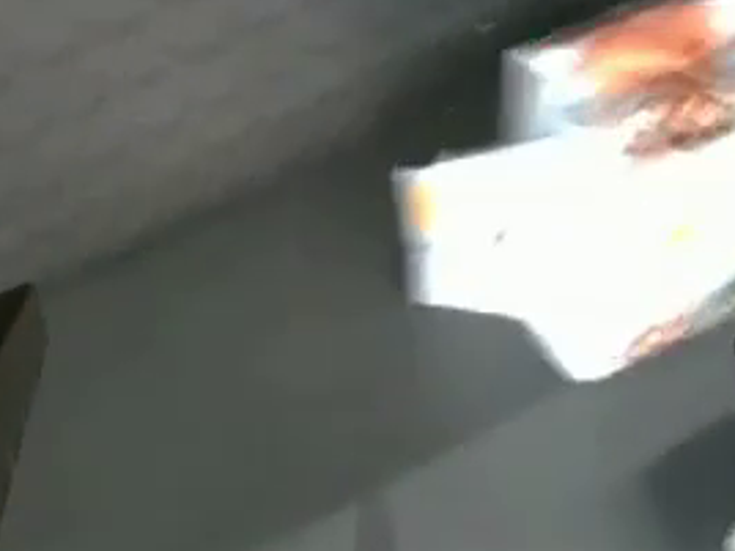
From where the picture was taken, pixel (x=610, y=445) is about 0.319m away.
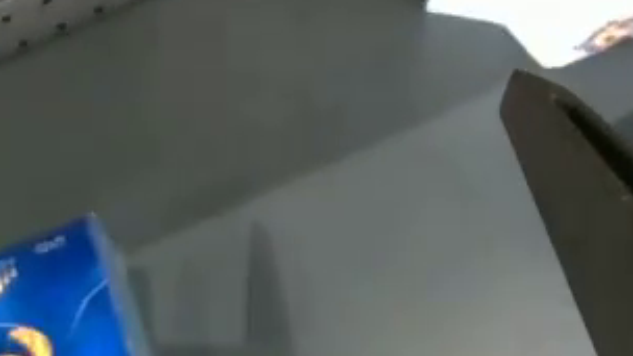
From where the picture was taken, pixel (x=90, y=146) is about 0.349m away.
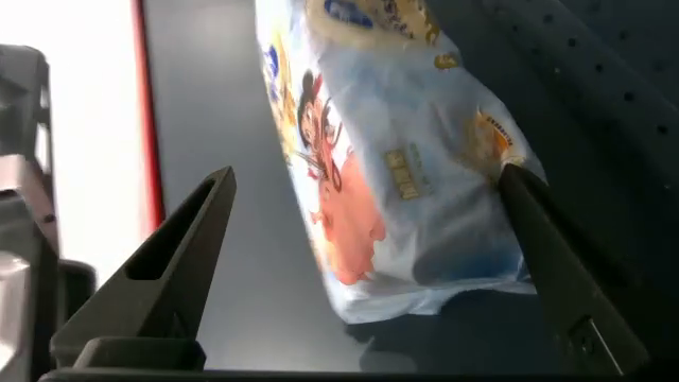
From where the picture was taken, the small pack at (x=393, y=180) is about 0.111m away.
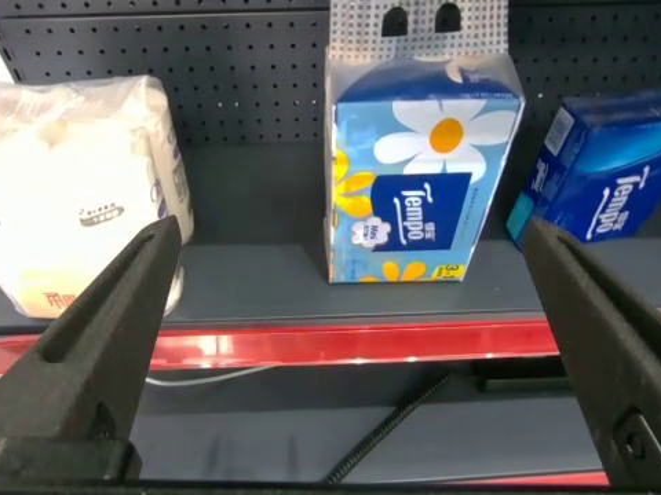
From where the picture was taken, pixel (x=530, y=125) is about 0.600m away.
